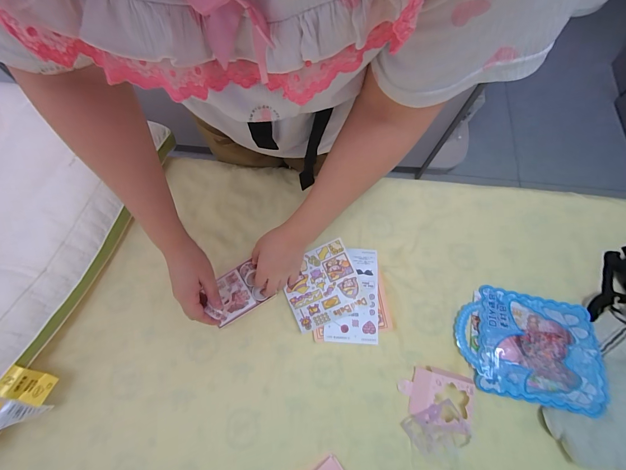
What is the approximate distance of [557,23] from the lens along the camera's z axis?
220 millimetres

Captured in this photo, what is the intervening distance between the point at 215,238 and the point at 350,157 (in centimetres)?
36.3

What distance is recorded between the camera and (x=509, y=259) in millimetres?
598

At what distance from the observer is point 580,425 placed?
453 millimetres

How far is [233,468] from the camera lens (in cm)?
47.5

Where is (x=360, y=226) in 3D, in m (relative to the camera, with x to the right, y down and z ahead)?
(0.101, -0.019, 0.611)

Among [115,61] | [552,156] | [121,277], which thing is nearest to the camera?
[115,61]

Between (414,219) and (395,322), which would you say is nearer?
(395,322)

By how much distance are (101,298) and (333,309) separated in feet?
1.466

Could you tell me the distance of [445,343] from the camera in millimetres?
523

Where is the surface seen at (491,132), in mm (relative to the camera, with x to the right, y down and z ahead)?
(903, -521, 1457)

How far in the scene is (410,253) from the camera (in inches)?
23.26

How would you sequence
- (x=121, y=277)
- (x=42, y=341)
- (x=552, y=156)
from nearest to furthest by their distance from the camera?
(x=42, y=341) → (x=121, y=277) → (x=552, y=156)

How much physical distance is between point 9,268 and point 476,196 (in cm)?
88.0

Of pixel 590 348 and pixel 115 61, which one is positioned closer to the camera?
pixel 115 61

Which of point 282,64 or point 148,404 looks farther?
point 148,404

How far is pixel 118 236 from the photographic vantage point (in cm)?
55.0

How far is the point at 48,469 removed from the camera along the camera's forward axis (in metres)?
0.469

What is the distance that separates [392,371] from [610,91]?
5.818 ft

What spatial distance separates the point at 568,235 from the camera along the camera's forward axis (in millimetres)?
607

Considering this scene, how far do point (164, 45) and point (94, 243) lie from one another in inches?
18.36

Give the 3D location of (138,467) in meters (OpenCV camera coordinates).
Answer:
(-0.285, 0.380, 0.470)

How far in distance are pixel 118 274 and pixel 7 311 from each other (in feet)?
0.516
